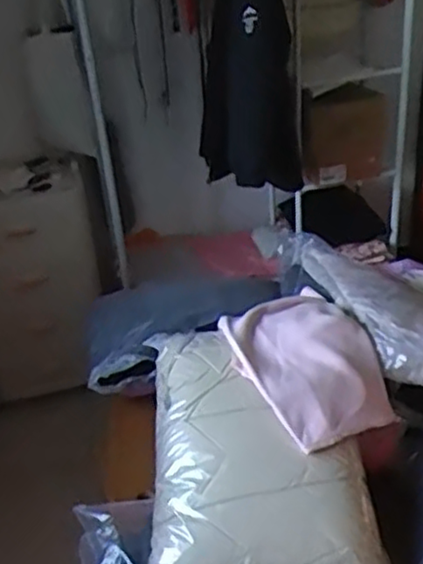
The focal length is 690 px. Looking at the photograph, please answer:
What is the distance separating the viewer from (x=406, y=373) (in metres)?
1.24

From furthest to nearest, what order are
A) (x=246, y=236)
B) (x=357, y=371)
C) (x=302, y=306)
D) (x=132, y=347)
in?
1. (x=246, y=236)
2. (x=132, y=347)
3. (x=302, y=306)
4. (x=357, y=371)

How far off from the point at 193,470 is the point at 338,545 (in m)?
0.24

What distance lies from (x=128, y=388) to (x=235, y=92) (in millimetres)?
808

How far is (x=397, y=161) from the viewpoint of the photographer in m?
2.27

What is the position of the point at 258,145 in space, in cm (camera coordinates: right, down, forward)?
(12.0, -35.5, 180.7)

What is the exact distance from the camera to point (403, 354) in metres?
1.24

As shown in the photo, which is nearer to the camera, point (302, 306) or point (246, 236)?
point (302, 306)

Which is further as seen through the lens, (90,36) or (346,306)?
(90,36)

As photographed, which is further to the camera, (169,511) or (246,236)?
(246,236)

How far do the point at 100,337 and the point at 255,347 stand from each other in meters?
0.59

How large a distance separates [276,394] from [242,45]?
3.172 feet

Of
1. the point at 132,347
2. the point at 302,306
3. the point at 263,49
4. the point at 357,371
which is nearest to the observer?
the point at 357,371

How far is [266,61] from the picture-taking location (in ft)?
5.71

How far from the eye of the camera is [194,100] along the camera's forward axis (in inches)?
92.56

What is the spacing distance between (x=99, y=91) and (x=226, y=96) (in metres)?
0.46

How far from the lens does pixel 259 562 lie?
103.3 centimetres

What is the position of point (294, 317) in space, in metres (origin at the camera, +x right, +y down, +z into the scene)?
(0.154, 0.065, 1.301)

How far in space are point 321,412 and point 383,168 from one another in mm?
1250

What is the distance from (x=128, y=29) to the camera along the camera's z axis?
7.382ft

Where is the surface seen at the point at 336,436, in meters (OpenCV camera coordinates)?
(0.196, 0.244, 1.120)

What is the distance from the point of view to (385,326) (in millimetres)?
1285

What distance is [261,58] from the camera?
1735 millimetres
